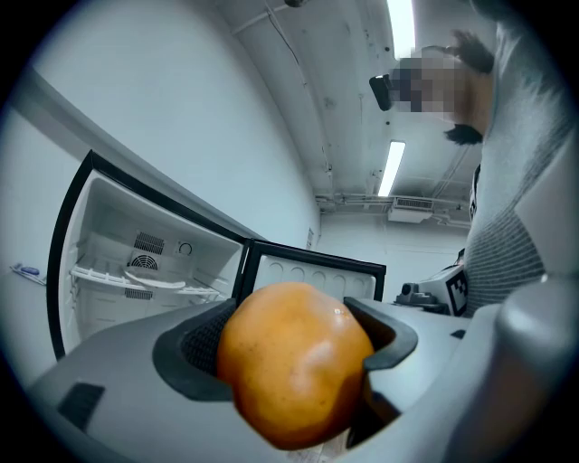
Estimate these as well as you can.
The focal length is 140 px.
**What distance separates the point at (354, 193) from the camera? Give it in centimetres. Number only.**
305

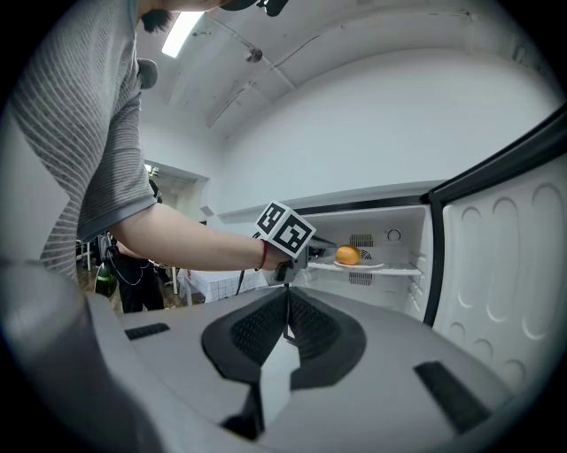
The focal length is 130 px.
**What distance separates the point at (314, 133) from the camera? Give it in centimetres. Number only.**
116

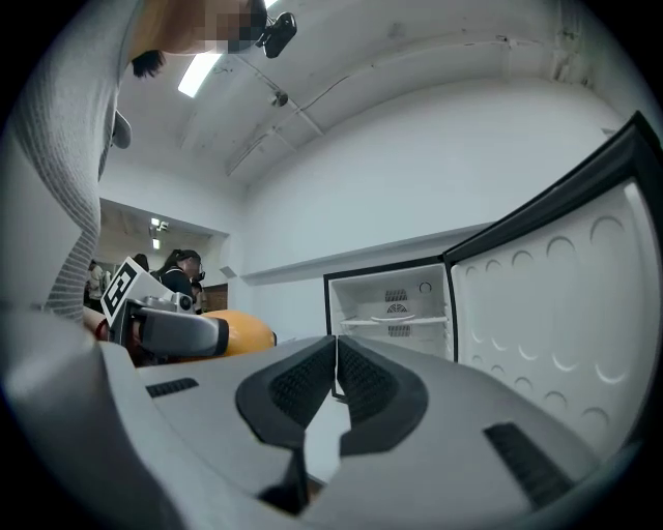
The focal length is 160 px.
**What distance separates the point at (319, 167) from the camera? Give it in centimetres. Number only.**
163

